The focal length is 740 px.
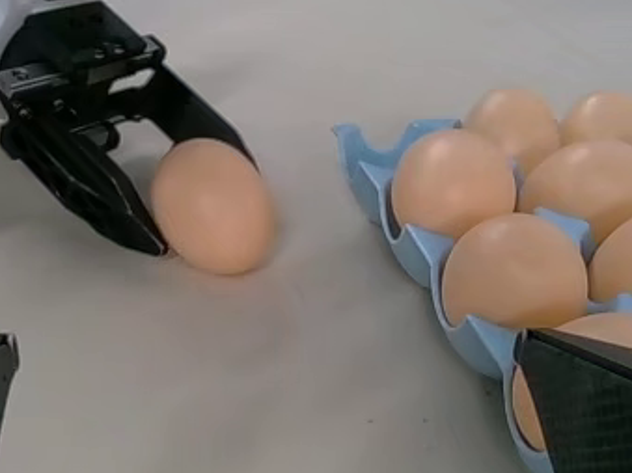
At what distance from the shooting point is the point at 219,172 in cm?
26.9

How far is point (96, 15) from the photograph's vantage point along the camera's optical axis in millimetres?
292

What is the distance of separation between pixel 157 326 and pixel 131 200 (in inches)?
1.93

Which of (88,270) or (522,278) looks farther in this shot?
(88,270)

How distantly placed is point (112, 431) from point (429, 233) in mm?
123

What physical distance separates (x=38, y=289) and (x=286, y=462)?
116mm

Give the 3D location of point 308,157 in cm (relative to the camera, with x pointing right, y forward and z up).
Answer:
(-0.5, 37.1, 3.9)

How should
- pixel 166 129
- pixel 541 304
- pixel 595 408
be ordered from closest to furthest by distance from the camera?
pixel 595 408, pixel 541 304, pixel 166 129

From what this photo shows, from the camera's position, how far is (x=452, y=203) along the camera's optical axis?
25.5cm

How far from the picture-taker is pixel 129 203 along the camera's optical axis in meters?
0.27

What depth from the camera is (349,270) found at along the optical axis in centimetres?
29.6

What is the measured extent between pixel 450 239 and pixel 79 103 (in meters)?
0.15

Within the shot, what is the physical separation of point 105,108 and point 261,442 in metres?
0.16

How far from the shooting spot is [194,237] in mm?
265

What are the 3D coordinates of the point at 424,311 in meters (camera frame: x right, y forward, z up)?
(0.040, 0.280, -0.028)

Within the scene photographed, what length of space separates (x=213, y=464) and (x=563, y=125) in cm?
23.1

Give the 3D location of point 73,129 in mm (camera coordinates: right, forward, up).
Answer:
(-97, 289, 43)

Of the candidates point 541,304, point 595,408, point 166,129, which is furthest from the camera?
point 166,129

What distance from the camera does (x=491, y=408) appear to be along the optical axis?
241 mm

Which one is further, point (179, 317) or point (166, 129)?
point (166, 129)

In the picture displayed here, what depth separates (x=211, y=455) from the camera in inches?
8.17

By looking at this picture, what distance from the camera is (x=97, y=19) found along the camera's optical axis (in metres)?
0.29
